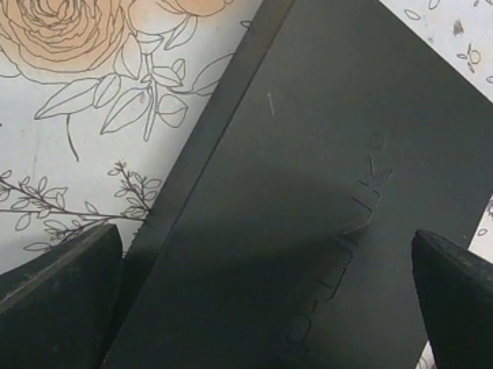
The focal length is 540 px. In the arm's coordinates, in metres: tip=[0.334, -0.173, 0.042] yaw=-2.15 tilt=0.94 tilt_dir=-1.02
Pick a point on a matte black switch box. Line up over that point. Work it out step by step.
Matte black switch box: at (263, 354)
Going straight down, the gripper lands at: (265, 241)
Offset right in the image: about 0.000 m
Offset up in the image: about -0.032 m
Image right, in the arm's axes = (cos(yaw), sin(yaw)) = (cos(-2.15), sin(-2.15)) = (-0.547, -0.837)
Image up, in the arm's axes = (-sin(yaw), cos(yaw)) = (0.837, -0.547)
Move = offset right * image right + offset up * image up = 0.000 * (-0.547, -0.837) + (-0.032) * (0.837, -0.547) = (-0.027, 0.018) m
New position = tip + move = (0.334, -0.173) + (-0.027, 0.018) = (0.307, -0.155) m
Length of the move = sqrt((-0.027)^2 + 0.018^2) = 0.032 m
Lined up already (within 0.02 m)? 0.032 >= 0.02, so no
